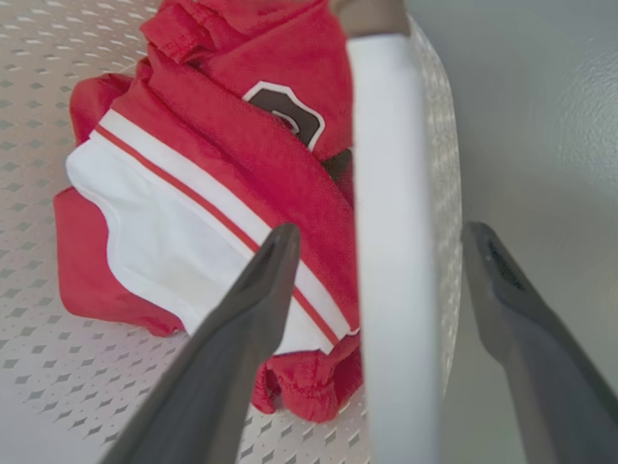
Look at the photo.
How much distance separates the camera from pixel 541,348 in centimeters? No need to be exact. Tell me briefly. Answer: Roughly 7 cm from the viewpoint.
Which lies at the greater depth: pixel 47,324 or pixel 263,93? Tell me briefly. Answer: Pixel 47,324 is the more distant one.
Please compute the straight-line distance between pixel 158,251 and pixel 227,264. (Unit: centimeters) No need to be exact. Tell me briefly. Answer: Best guess: 4 cm.
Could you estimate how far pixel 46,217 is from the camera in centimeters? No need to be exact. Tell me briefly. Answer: 27 cm or so.
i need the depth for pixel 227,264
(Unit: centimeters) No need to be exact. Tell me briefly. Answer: Its depth is about 17 cm.
